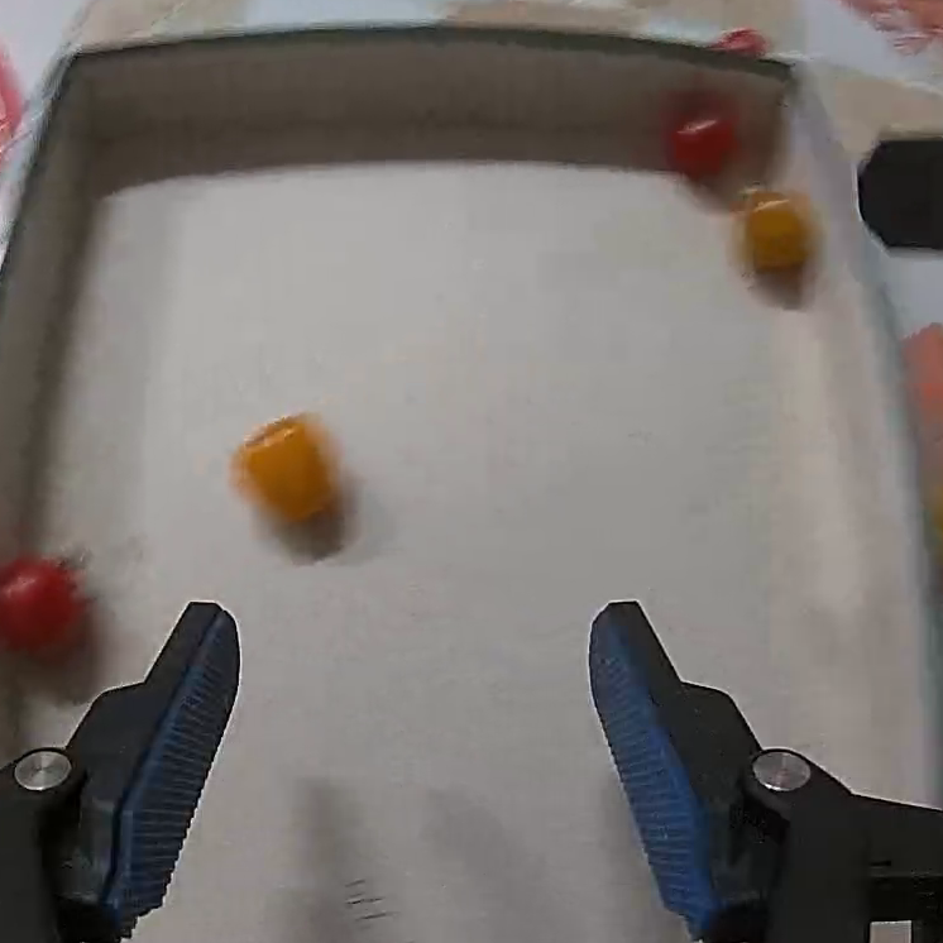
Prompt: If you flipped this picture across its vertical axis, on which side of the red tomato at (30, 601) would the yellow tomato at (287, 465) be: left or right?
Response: left

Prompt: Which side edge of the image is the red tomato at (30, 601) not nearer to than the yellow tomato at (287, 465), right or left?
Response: right

